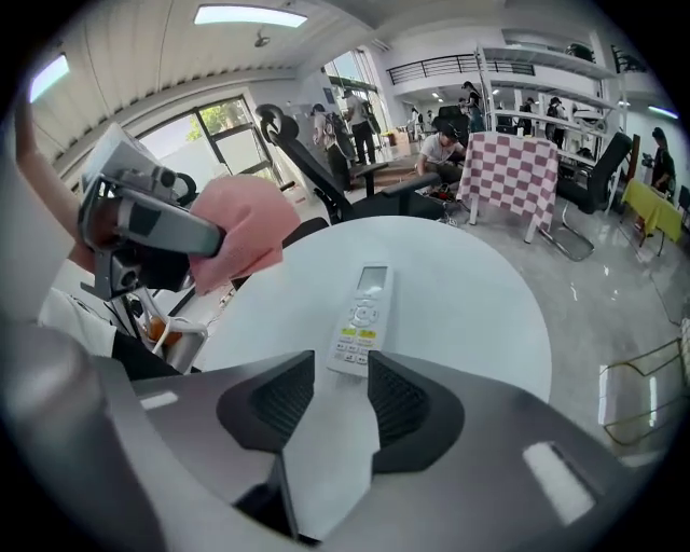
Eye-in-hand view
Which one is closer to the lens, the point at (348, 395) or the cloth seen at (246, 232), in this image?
the cloth seen at (246, 232)
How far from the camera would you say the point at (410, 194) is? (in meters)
about 0.565 meters
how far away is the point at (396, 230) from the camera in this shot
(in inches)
about 11.6 inches
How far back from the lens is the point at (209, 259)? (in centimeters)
about 9.6 centimeters
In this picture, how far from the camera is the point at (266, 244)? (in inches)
about 4.3 inches
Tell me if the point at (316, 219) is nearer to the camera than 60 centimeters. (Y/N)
N
